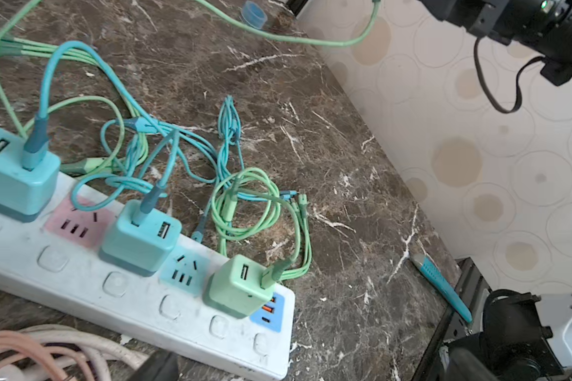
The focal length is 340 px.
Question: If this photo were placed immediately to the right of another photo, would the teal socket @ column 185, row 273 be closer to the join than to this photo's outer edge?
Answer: yes

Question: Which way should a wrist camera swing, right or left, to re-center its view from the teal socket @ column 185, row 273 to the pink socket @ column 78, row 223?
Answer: left

